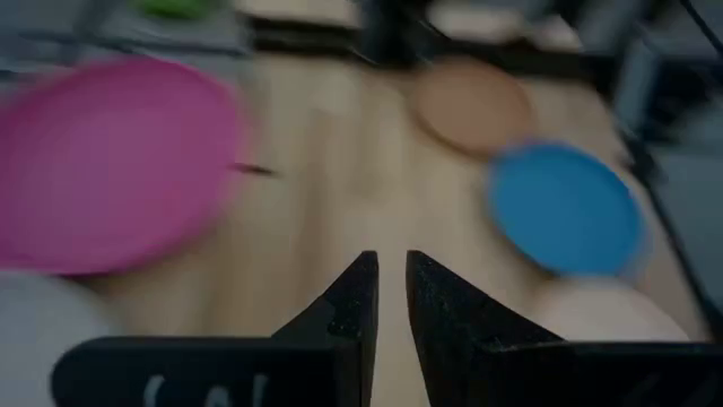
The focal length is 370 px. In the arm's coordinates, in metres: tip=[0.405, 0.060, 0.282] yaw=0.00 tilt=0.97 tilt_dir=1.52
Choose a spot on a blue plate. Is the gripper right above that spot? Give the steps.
Blue plate: at (566, 210)
Spot straight below the gripper: (356, 403)
Error right in the picture ≈ 0.269 m
Error up in the picture ≈ 0.221 m
Picture right, in the arm's axes = (cos(yaw), sin(yaw)) = (cos(0.00), sin(0.00)) = (1.000, 0.000)
Picture up, in the arm's axes = (-sin(yaw), cos(yaw)) = (0.000, 1.000)
Move = error right * picture right + error up * picture up = 0.269 * (1.000, 0.000) + 0.221 * (0.000, 1.000) = (0.269, 0.221) m
Goal = tip + move = (0.405, 0.060) + (0.269, 0.221) = (0.674, 0.281) m
Distance to move = sqrt(0.269^2 + 0.221^2) = 0.348 m
Lined up (within 0.02 m)? 0.348 >= 0.02, so no
